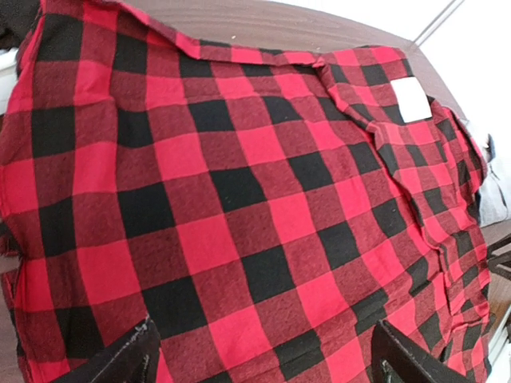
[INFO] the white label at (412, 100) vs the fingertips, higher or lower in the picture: Higher
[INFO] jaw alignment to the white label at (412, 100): Right by 9 inches and up by 3 inches
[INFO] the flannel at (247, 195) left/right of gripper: Left
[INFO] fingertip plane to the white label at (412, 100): 13 inches
